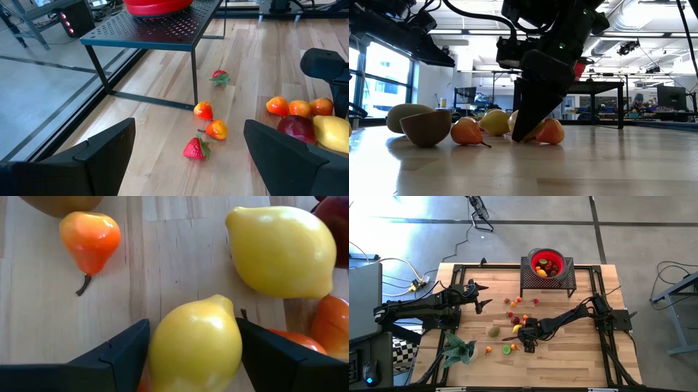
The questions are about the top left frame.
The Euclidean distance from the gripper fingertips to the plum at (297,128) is 20.4 cm.
